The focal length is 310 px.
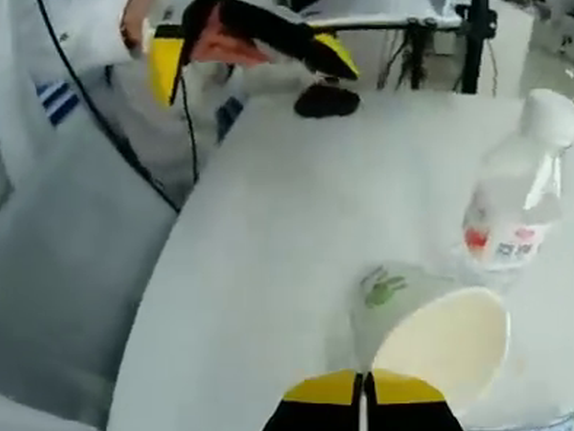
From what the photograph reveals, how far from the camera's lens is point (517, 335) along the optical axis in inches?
7.23

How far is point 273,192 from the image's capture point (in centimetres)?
35.5

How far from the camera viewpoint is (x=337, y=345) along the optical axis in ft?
0.729

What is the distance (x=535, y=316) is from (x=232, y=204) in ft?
1.097

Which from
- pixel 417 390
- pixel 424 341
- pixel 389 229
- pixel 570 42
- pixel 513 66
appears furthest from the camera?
pixel 570 42

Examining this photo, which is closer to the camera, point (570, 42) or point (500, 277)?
point (500, 277)

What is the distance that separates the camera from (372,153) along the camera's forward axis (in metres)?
0.371

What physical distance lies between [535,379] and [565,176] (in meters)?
0.285

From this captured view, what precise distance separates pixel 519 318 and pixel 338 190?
228mm

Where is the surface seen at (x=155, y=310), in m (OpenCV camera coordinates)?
(-0.137, 0.091, 0.280)

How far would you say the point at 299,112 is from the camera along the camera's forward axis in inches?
18.10

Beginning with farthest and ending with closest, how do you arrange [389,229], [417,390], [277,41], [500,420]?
[389,229], [277,41], [500,420], [417,390]

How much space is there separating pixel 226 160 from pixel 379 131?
21.5cm

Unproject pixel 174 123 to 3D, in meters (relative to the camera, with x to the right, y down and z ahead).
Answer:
(-0.247, -0.194, 0.606)

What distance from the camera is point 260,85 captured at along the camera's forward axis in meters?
0.776

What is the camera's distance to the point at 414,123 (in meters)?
0.403

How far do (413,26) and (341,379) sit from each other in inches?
17.35

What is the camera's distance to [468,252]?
7.60 inches

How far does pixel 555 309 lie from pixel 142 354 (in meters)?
0.385

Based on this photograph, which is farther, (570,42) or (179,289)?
(570,42)

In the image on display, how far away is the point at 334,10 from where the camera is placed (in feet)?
1.395

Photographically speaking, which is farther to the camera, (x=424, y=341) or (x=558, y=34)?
(x=558, y=34)

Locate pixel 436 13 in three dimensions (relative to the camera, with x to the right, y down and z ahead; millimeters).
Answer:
(201, -309, 348)
